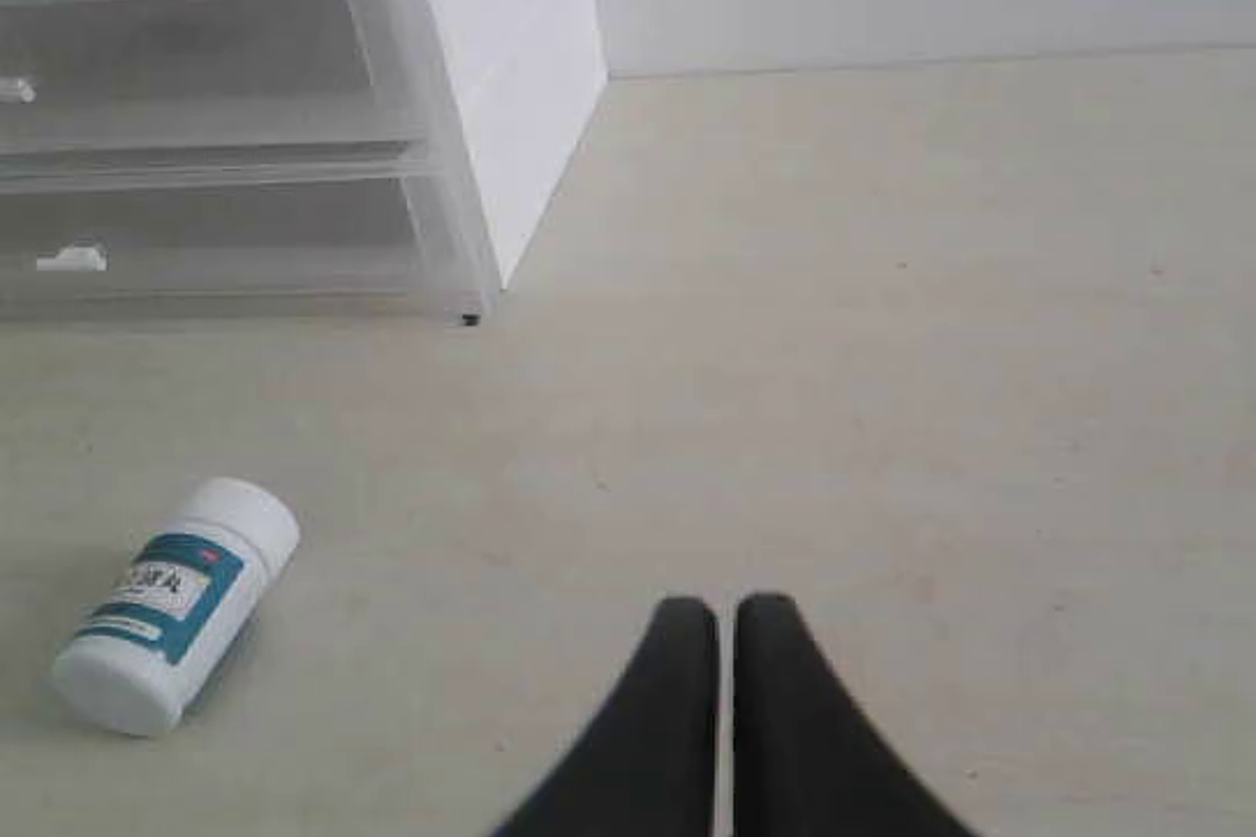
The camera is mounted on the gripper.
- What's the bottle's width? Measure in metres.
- 0.037 m
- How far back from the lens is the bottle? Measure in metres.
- 0.330 m
